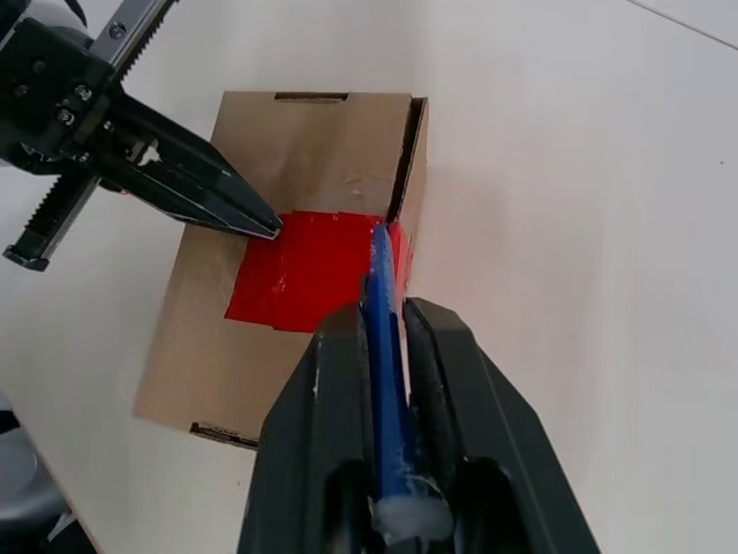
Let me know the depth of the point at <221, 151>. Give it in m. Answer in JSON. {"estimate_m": 0.192}
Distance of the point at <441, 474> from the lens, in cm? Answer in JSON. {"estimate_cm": 6.1}
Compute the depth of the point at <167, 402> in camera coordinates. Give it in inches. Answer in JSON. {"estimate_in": 6.6}
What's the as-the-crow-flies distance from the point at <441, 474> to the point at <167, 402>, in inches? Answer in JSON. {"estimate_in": 5.3}
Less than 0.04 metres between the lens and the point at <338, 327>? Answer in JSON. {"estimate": false}
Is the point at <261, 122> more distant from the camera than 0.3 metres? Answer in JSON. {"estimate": false}
